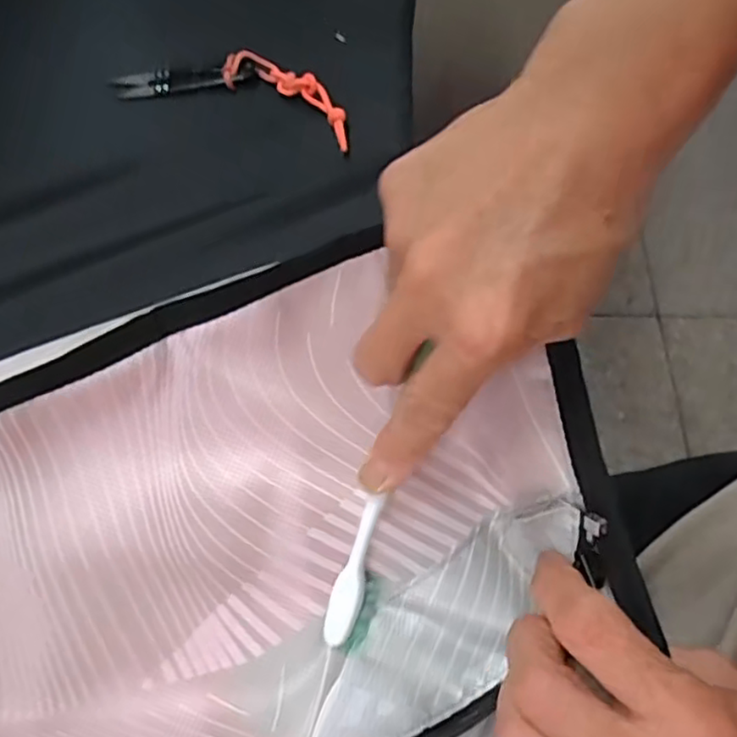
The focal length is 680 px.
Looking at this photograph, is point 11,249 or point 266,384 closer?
point 266,384

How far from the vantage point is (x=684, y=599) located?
1.263 feet

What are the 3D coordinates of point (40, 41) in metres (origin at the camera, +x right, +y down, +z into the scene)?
(-0.267, -0.266, 0.551)

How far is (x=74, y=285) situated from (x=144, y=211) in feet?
0.194

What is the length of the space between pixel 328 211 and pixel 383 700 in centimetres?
27.5

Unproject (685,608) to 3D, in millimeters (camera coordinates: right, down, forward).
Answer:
(179, 136, 383)

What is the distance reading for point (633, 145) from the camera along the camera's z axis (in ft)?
0.649

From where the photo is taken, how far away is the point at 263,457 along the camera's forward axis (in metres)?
0.272

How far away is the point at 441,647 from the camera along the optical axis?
267 mm

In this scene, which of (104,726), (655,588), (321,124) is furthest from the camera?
(321,124)

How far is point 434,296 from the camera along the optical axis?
0.676ft

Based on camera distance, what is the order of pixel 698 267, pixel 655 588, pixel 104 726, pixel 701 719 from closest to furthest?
pixel 701 719 < pixel 104 726 < pixel 655 588 < pixel 698 267

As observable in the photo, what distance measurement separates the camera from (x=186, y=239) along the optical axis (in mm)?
392

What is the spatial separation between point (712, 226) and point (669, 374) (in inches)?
13.35

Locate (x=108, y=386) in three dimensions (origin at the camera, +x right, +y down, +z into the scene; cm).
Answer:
(-10.0, 0.7, 26.2)

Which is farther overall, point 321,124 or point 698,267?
point 698,267

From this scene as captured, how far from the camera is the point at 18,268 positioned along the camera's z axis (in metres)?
0.387

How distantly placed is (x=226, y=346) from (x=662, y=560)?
0.929 ft

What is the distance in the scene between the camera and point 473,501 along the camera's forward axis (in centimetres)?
28.5

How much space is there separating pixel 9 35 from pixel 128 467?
47.8cm

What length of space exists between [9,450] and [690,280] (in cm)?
141.0

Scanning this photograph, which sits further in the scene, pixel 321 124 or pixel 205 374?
pixel 321 124

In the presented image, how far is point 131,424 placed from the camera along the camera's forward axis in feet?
0.872
